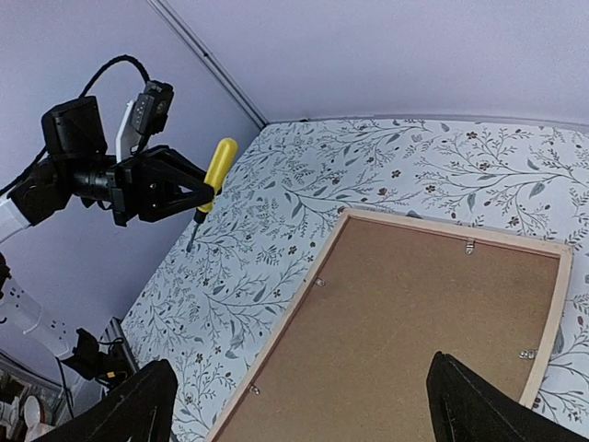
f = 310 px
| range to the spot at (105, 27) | 23.3 inches |
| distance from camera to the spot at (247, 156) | 33.4 inches |
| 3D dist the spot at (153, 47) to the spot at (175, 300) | 25.6 inches |
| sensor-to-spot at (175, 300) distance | 24.9 inches |
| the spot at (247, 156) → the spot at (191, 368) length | 22.4 inches |
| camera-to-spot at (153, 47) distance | 27.3 inches |
